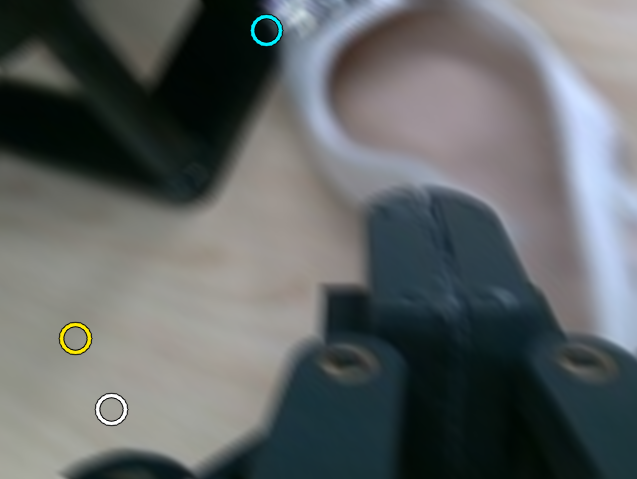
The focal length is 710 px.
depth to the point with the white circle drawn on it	8.9 in
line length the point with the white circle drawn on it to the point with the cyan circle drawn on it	5.6 in
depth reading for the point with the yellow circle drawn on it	9.5 in
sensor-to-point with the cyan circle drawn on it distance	10.3 in
